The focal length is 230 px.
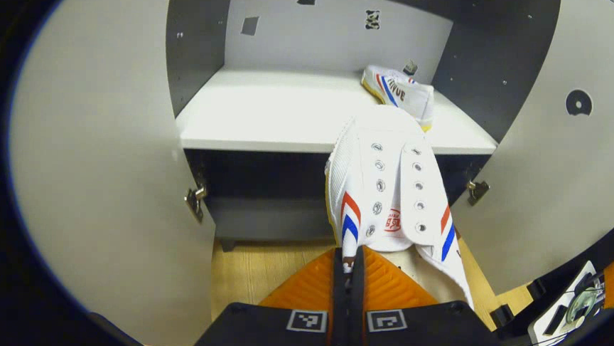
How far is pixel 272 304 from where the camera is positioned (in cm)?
8.3

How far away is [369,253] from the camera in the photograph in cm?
12.7

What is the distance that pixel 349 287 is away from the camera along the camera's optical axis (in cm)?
9.8

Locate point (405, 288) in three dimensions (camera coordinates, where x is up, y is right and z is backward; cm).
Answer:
(-6.6, 4.4, -9.0)

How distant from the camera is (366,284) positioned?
0.097 meters

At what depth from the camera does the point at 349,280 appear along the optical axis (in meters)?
0.104

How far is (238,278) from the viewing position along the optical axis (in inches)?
15.90

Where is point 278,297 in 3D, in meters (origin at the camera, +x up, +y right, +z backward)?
(-0.064, -0.015, -0.089)

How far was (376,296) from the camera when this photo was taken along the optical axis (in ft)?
0.283

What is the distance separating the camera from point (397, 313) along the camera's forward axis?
0.065 metres

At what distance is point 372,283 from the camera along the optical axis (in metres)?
0.097
